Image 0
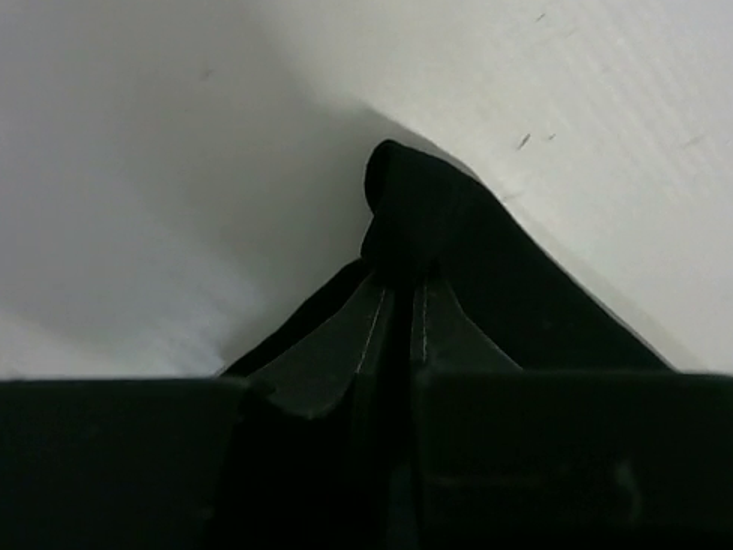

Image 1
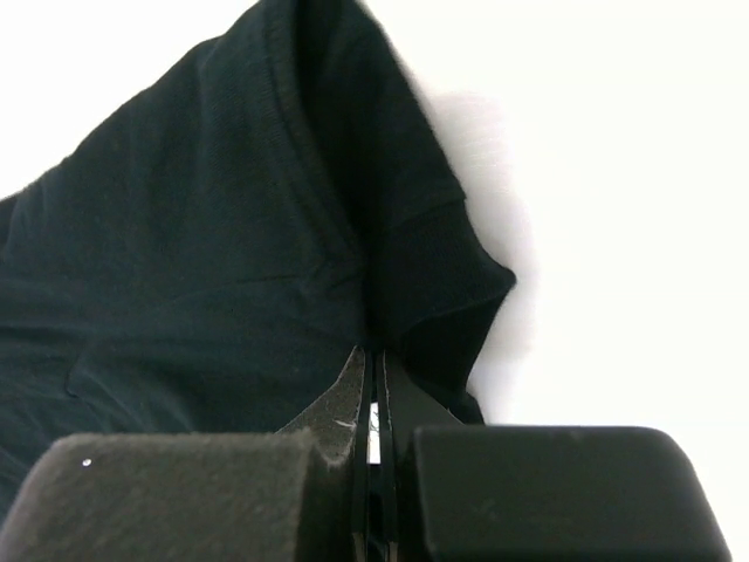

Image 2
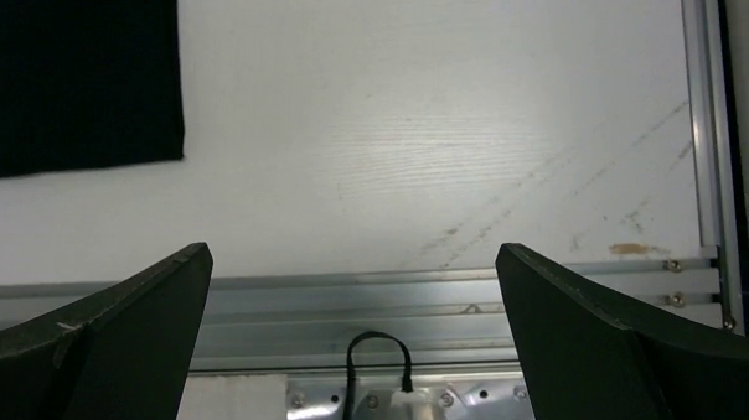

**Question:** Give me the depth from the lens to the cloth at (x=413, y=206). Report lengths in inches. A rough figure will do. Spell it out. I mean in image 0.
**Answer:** six inches

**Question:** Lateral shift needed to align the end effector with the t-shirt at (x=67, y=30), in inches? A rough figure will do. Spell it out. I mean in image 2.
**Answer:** left ten inches

